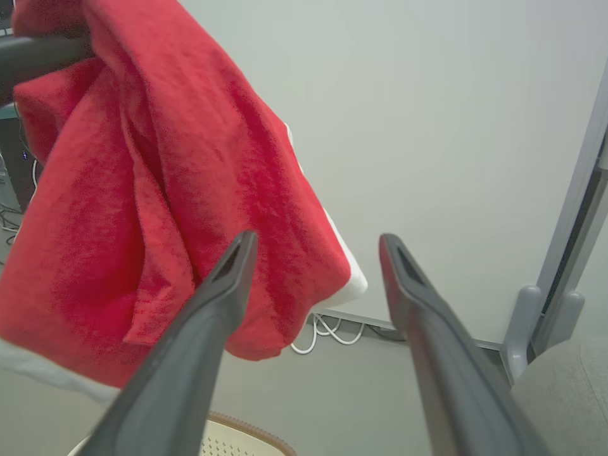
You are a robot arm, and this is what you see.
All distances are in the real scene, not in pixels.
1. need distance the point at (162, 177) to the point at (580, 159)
My estimate is 65 cm.
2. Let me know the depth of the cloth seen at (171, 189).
11 cm or so.
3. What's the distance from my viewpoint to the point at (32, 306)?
I'd estimate 11 cm.
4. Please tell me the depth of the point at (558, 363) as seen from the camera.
Around 34 cm.
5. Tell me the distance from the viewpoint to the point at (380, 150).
60 cm.
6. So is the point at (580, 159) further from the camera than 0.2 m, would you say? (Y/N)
Y
